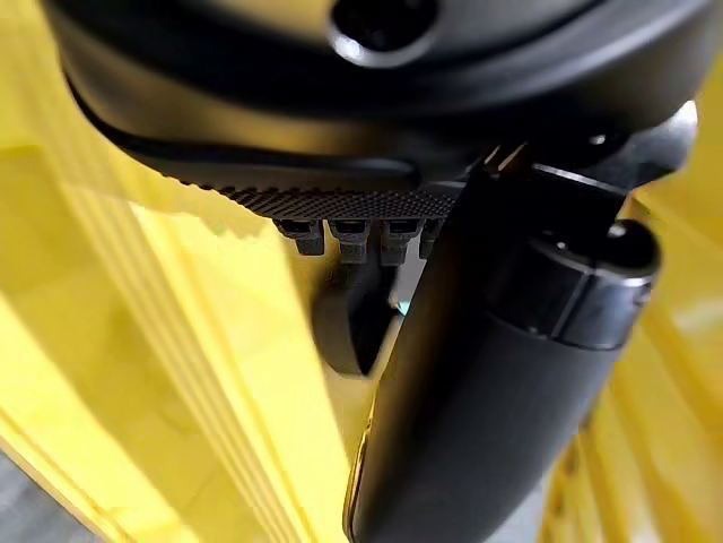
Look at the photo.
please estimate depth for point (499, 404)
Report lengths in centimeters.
Around 6.9 centimetres.

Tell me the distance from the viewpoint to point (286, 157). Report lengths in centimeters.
Around 6.3 centimetres.

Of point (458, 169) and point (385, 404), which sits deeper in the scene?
Point (385, 404).

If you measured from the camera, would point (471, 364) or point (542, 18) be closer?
Point (542, 18).

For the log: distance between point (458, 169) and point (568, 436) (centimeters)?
Around 5.9 centimetres.

